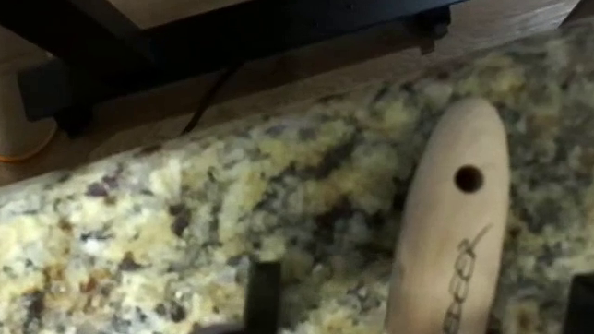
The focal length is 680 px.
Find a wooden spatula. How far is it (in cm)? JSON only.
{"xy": [457, 198], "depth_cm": 15.6}
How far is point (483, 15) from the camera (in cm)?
101.7
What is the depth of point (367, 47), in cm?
103.3
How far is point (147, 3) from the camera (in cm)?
105.8
